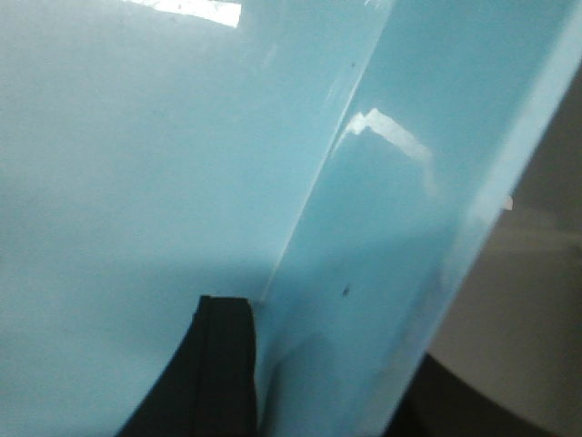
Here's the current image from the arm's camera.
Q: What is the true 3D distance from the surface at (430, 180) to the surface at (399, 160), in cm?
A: 1.4 cm
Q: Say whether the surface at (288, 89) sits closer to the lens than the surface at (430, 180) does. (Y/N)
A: N
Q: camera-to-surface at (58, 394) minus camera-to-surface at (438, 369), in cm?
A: 6.5 cm
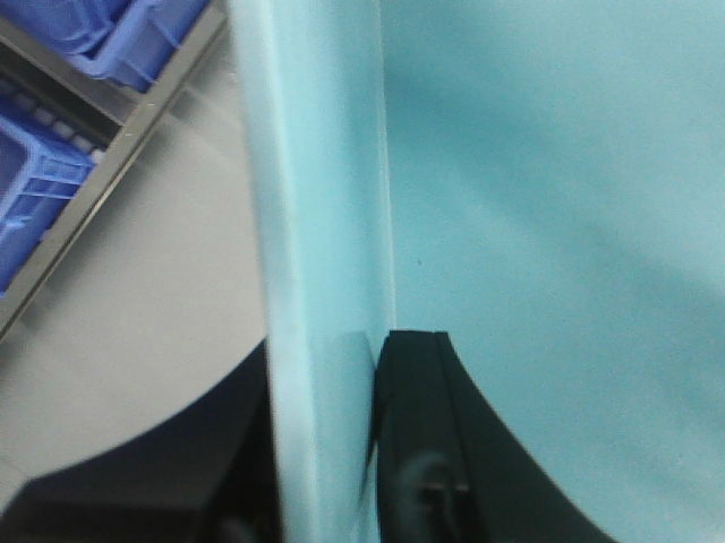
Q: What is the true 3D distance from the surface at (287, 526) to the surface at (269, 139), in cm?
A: 5.0 cm
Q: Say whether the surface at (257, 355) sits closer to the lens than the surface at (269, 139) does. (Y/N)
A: N
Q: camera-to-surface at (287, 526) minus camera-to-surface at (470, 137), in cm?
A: -9.3 cm
